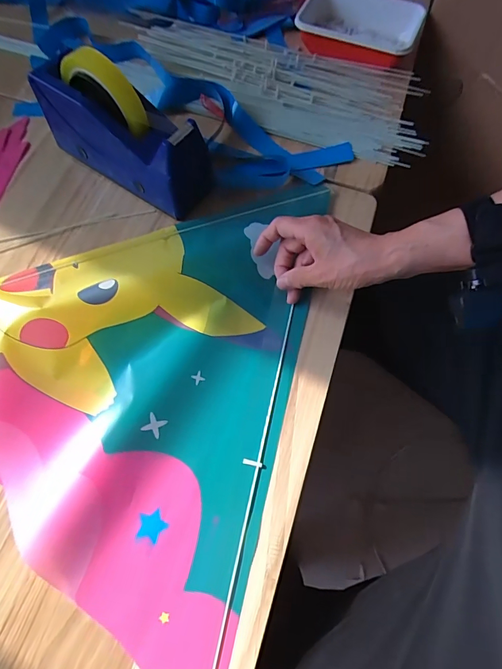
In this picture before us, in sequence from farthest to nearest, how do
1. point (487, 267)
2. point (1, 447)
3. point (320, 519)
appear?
point (320, 519) → point (1, 447) → point (487, 267)

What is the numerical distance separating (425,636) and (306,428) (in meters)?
0.183

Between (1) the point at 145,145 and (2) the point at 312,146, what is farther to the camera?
(2) the point at 312,146

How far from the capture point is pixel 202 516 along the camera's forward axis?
35.0 centimetres

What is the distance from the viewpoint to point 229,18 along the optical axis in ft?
2.072

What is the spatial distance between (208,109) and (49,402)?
42.3 centimetres

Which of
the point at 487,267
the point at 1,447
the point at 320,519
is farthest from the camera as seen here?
the point at 320,519

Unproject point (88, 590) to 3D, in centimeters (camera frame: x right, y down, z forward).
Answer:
(-13.0, 20.6, 32.1)

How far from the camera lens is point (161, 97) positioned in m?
0.555

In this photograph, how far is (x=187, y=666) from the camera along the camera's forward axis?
30.6 cm

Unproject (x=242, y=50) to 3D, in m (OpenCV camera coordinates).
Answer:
(-0.012, -0.421, 0.592)

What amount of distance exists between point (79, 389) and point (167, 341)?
3.63 inches

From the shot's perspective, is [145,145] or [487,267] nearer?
[487,267]

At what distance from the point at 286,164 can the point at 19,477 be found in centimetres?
44.9

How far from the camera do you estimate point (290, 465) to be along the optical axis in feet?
1.203

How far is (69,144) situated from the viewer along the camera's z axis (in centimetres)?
49.0

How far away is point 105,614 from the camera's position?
0.318 meters

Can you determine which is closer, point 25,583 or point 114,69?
point 25,583

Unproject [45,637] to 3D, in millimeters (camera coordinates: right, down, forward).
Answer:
(-160, 237, 312)

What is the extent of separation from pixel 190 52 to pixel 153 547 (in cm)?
65.6

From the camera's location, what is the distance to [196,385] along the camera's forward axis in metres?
0.389

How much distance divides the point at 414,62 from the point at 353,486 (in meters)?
0.747

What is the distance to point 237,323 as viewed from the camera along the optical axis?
0.414 m
